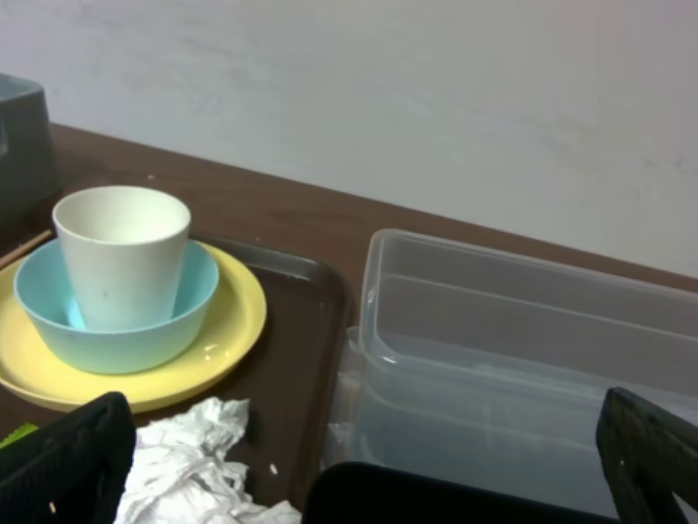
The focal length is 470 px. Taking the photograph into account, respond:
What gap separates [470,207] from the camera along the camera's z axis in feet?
1.97

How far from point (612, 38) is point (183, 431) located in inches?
21.34

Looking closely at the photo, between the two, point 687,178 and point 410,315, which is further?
point 687,178

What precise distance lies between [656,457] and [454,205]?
0.55 m

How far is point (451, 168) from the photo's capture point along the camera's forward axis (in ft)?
1.90

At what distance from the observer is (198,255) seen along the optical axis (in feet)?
1.08

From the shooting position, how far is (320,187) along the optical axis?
616 millimetres

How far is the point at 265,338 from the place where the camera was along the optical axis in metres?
0.35

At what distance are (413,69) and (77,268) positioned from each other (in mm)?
410

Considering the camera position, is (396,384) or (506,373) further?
(506,373)

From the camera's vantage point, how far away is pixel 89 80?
1.933 feet

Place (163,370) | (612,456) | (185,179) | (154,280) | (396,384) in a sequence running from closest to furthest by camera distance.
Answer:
(612,456)
(396,384)
(154,280)
(163,370)
(185,179)

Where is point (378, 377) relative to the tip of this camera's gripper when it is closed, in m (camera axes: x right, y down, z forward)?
(0.013, 0.020, 0.126)

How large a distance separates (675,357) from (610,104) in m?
0.30

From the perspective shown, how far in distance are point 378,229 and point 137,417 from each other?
34.0 cm

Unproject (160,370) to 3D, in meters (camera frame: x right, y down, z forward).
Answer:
(-0.120, 0.069, 0.301)

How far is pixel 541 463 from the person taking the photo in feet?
0.79

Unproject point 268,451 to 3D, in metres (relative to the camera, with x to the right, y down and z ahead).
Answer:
(-0.046, 0.109, 0.271)

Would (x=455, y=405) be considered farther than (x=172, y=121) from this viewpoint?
No

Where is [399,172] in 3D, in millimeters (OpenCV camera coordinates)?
(63, -112, 593)

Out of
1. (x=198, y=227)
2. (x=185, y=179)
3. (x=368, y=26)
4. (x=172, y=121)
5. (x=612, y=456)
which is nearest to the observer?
(x=612, y=456)

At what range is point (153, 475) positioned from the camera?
0.720 ft

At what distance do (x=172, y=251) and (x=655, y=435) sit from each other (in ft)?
0.84

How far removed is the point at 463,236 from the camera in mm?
571

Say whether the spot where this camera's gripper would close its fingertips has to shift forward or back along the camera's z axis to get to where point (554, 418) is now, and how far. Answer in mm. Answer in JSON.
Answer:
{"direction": "forward", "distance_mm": 127}

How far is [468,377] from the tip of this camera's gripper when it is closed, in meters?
0.13

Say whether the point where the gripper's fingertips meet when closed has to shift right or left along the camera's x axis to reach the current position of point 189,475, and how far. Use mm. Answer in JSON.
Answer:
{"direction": "left", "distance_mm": 77}
